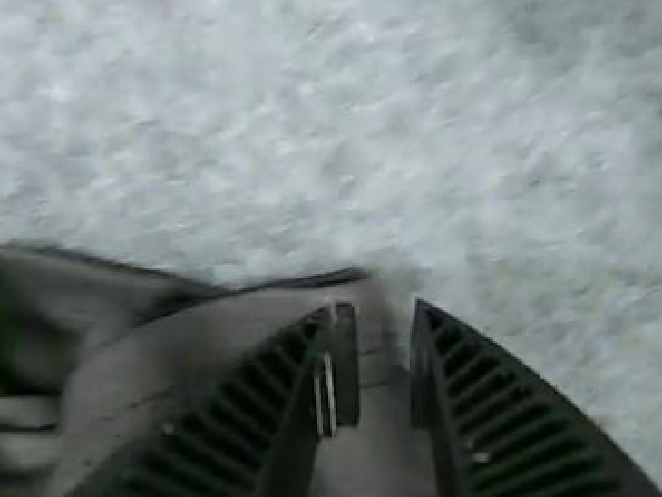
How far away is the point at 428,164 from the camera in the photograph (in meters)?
0.167

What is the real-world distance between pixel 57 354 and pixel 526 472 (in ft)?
0.387

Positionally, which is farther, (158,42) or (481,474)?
(158,42)

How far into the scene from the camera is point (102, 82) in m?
0.165

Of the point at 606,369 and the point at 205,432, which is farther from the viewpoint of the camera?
the point at 606,369

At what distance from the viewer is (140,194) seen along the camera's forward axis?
17.4 cm

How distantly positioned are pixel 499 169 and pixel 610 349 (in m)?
0.049

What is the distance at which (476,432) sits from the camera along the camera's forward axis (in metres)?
0.098

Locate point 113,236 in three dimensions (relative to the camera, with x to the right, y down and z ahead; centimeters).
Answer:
(-4.6, -0.3, 17.8)

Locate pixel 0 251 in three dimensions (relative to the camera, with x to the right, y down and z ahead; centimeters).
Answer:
(-6.6, 0.0, 17.2)

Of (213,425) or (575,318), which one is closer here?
(213,425)

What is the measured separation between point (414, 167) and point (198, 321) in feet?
0.177

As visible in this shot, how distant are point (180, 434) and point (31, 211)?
93 millimetres

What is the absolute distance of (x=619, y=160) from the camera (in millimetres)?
164

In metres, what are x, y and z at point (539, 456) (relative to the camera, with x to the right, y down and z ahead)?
(0.023, 0.023, 0.093)

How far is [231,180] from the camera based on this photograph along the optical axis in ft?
0.563

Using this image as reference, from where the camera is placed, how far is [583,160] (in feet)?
0.539

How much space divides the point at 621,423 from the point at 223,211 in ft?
0.332

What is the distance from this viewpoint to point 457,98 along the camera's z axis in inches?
6.34

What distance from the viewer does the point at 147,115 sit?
0.167 meters

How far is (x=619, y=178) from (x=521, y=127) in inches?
0.91
